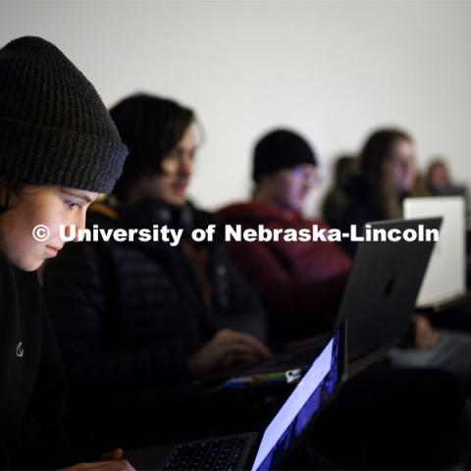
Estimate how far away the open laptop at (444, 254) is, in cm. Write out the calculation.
Endpoints: (432, 197), (438, 306)
True size ≈ 28.5 cm
Apparent size = √((438 - 432)² + (306 - 197)²) = 109 px
Focal length ≈ 530 px
Distance from the camera = focal length · true size / apparent size = 530 · 28.5 / 109 = 138.6 cm
